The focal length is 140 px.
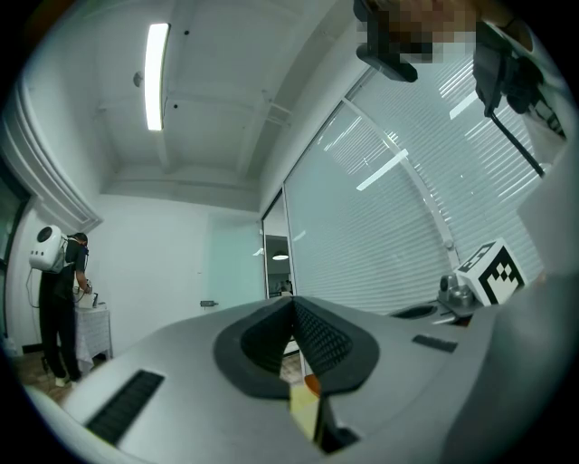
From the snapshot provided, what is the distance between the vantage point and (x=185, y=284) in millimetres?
1321

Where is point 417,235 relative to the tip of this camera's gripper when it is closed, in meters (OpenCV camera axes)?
(0.467, -0.042, 0.290)

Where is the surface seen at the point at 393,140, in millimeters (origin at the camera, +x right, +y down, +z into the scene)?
(478, -425, 466)

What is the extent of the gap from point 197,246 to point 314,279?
1.513 meters

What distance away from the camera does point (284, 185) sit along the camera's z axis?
1.462 metres

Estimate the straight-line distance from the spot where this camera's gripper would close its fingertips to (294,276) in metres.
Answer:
1.034

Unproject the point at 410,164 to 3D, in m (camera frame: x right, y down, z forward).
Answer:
(0.488, -0.276, 0.413)

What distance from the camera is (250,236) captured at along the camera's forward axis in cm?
194.0

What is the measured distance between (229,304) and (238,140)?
2.340 metres

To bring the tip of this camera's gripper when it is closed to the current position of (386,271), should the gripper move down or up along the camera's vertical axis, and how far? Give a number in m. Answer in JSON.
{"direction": "down", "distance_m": 0.114}

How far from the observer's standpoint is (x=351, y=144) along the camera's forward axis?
2.284ft

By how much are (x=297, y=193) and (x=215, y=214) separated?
4.246 feet

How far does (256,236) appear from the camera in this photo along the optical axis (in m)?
1.990

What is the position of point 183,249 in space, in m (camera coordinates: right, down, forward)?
(-1.343, 0.219, 1.446)

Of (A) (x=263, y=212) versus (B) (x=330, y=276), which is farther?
(A) (x=263, y=212)

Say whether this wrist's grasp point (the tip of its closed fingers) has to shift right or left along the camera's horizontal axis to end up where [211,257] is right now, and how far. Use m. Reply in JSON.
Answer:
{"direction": "left", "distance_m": 1.017}

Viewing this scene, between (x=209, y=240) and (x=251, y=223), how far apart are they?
2.187 feet

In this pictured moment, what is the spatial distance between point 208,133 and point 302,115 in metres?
1.392

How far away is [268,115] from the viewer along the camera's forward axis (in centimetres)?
147.7

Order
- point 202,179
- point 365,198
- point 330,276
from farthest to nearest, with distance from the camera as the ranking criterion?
1. point 202,179
2. point 330,276
3. point 365,198

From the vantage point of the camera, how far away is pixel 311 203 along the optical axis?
1010 mm

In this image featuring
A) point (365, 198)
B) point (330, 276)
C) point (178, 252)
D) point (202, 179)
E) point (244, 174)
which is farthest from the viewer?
point (244, 174)

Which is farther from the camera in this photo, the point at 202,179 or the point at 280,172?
the point at 202,179

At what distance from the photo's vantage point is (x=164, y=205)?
1.487m

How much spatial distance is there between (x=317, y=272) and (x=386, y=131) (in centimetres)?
89.6

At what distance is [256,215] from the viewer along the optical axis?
212.4 centimetres

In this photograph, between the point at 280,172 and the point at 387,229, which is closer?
the point at 387,229
